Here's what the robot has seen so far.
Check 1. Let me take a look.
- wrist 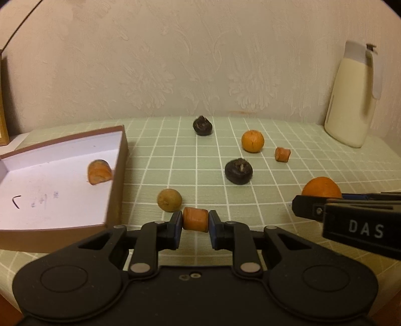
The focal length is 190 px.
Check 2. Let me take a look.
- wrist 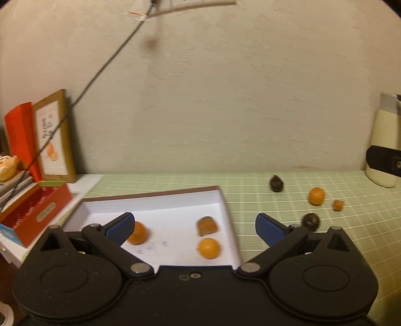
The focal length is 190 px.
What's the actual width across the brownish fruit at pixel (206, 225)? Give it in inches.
1.4 inches.
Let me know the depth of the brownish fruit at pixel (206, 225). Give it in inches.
12.1 inches.
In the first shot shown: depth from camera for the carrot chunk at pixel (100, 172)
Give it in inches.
9.0 inches.
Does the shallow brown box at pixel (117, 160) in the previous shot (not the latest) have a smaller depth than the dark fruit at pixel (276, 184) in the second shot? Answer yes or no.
Yes.
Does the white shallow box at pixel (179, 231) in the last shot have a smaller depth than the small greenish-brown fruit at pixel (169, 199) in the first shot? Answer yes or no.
No.
